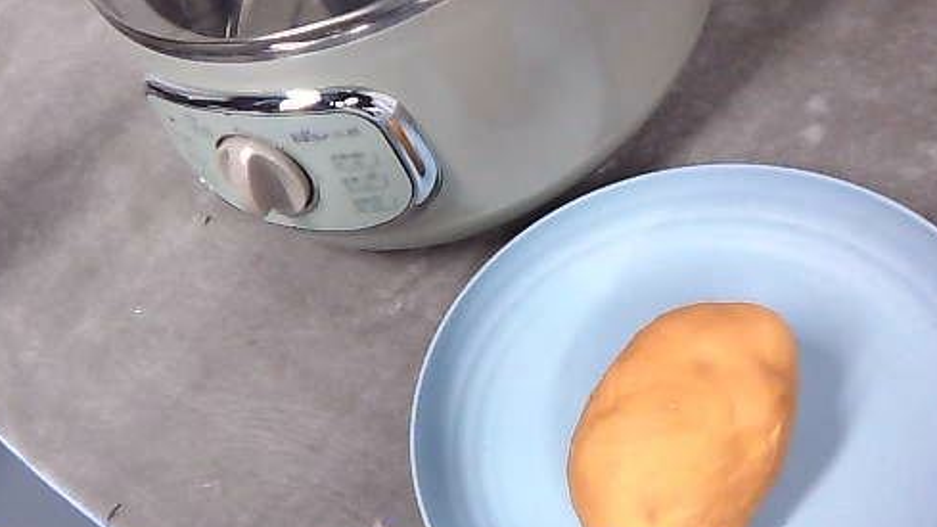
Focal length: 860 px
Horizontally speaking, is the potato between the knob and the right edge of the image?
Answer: yes
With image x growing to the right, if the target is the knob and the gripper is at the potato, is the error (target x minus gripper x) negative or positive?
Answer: negative
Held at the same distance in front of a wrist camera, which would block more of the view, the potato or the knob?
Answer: the potato
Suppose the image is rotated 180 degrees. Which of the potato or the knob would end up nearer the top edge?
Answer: the potato
